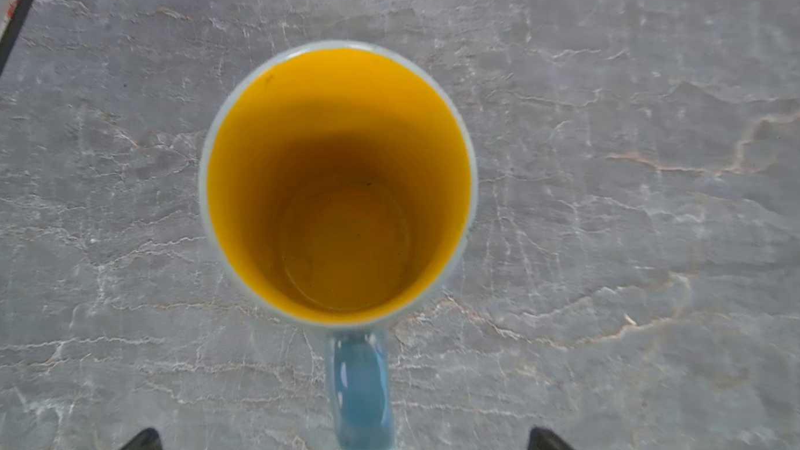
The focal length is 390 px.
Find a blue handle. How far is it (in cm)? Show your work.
Location: (361, 399)
Opposite edges: (330, 400), (389, 394)
Size in the image = sqrt((389 - 330)^2 + (400 - 394)^2) = 59 px
Real size: about 1.8 cm
Distance from the camera = focal length * real size / size in the image = 390 * 1.8 / 59 = 11.9 cm
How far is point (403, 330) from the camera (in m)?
0.220
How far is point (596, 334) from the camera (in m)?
0.218
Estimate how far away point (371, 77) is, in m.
0.134
